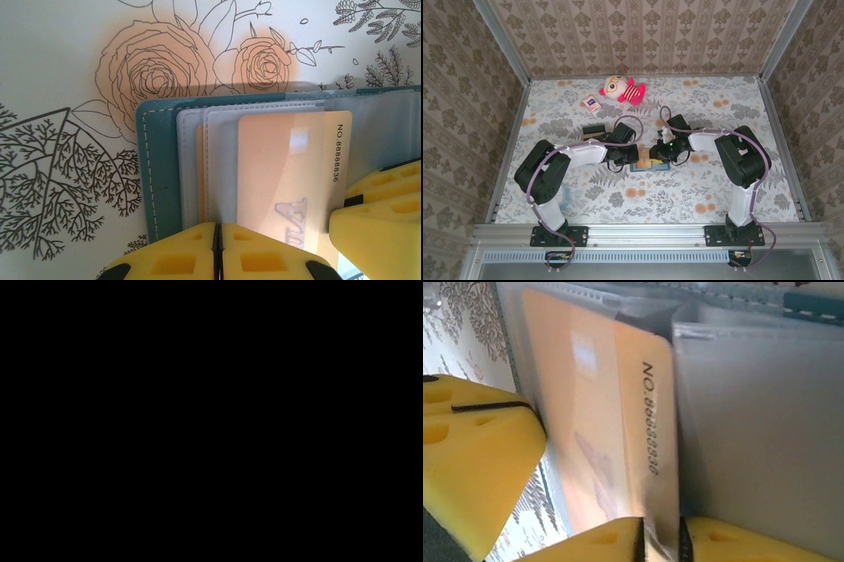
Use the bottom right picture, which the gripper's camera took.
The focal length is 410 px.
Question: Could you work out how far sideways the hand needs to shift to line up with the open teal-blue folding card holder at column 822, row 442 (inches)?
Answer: right 0.9 in

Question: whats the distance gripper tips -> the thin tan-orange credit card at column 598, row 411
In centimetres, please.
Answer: 3.2 cm

